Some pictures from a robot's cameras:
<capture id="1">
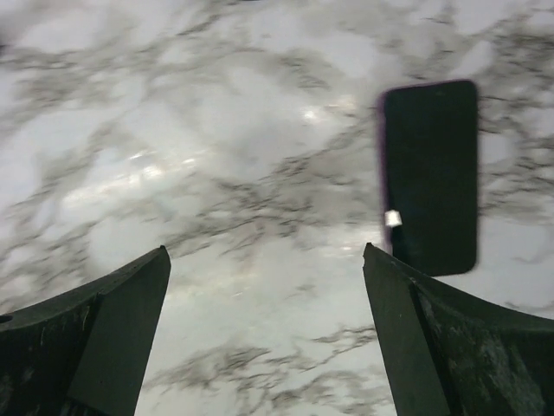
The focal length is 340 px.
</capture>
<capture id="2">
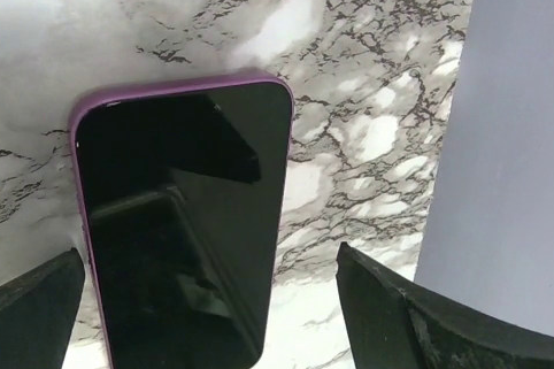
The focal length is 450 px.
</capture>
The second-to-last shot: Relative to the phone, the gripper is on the left.
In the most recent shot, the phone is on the left.
